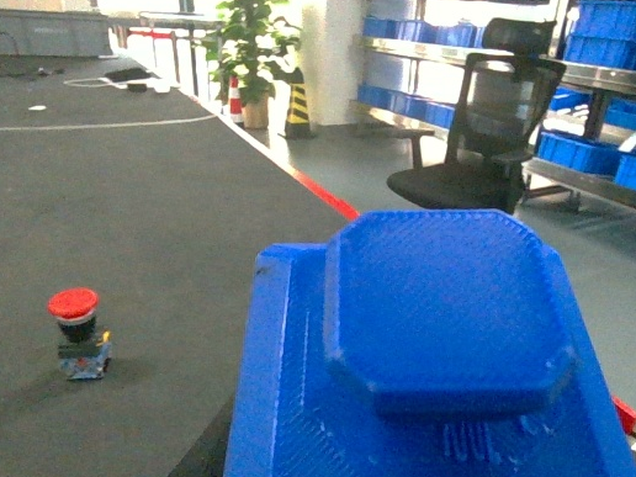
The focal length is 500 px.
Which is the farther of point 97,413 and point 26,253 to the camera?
point 26,253

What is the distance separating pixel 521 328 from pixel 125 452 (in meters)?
0.396

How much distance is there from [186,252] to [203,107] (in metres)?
1.012

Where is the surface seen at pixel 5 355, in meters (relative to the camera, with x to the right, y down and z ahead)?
(-0.293, 0.111, 0.485)

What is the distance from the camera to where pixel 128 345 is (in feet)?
1.652

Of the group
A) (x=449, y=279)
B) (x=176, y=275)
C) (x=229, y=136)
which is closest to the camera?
(x=449, y=279)

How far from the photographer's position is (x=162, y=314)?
0.559m

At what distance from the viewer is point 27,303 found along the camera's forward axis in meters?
0.575

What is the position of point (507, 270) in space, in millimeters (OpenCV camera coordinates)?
(25, 4, 63)

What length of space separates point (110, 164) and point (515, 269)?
1104 mm

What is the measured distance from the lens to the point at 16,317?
0.546m

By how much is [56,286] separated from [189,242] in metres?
0.185

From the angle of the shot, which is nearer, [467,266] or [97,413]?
[467,266]

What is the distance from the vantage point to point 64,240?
73.2 cm

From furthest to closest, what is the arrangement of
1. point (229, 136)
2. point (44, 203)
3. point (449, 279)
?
1. point (229, 136)
2. point (44, 203)
3. point (449, 279)

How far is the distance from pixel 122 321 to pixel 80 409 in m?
0.136

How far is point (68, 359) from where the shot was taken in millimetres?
444

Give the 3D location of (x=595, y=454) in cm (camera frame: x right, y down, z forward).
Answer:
(3.4, 2.7, 5.7)

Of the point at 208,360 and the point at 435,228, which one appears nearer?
the point at 435,228

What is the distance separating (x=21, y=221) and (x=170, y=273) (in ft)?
0.998

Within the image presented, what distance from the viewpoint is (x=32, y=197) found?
2.896 feet

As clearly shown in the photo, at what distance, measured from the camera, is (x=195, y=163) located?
108.9 centimetres

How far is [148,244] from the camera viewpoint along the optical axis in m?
0.731
